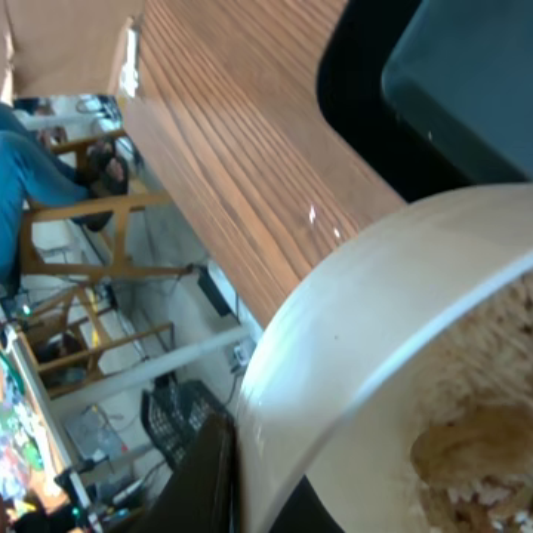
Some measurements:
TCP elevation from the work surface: 18.7 cm
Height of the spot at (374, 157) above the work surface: 2.5 cm
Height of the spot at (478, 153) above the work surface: 0.0 cm
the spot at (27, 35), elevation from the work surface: 10.2 cm
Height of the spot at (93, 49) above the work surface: 4.2 cm
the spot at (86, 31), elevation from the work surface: 5.1 cm
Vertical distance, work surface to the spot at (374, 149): 2.2 cm
